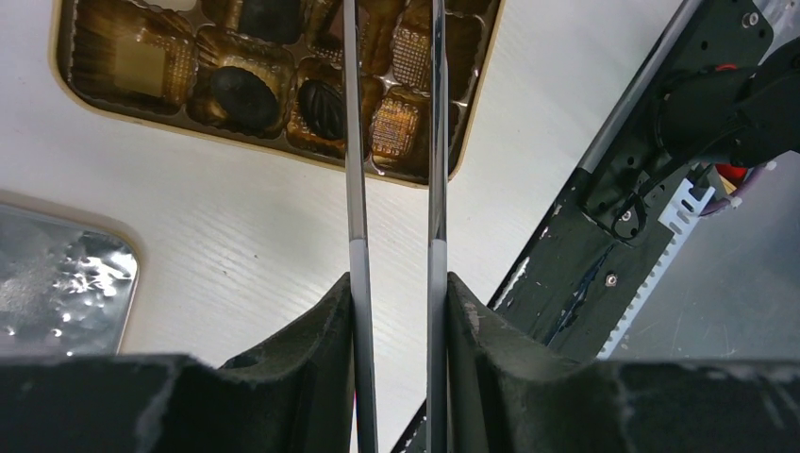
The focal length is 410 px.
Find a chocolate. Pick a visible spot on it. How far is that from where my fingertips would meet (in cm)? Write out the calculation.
Where the fingertips would meet: at (401, 279), depth ~ 14.9 cm
Chocolate: at (242, 93), depth ~ 18.7 cm
Ahead = object depth - fingertip depth = 18.7 - 14.9 = 3.8 cm
Right of the fingertips ~ -7.3 cm
Down from the fingertips ~ -8.0 cm
Total distance = sqrt(ahead**2 + right**2 + down**2) = sqrt(3.8**2 + (-7.3)**2 + (-8.0)**2) = 11.5 cm
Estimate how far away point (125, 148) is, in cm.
21.8
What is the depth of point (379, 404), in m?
0.298
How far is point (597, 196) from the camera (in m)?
0.302
